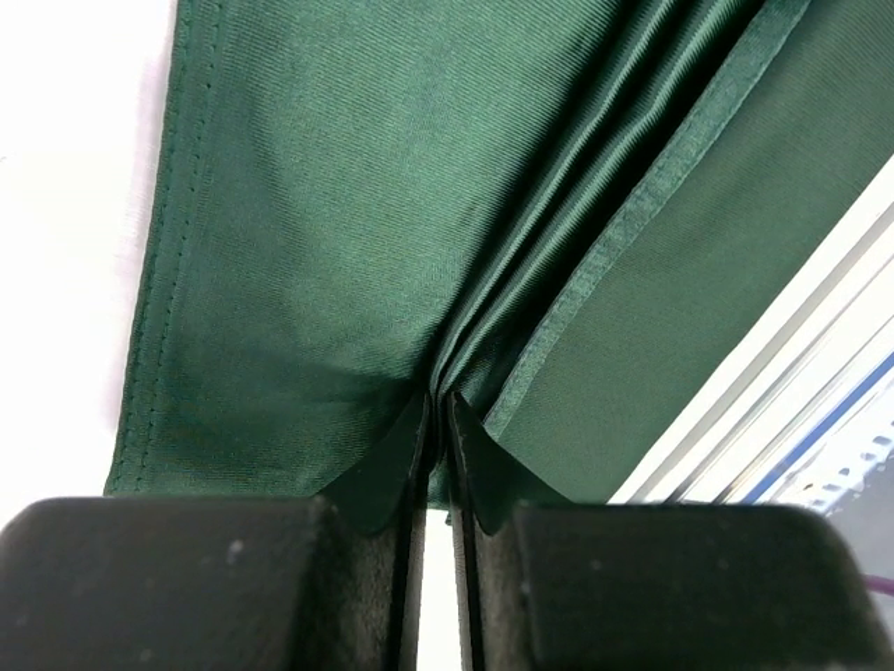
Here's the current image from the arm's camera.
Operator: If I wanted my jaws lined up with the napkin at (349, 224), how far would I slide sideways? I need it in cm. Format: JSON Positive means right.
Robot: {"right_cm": -2}
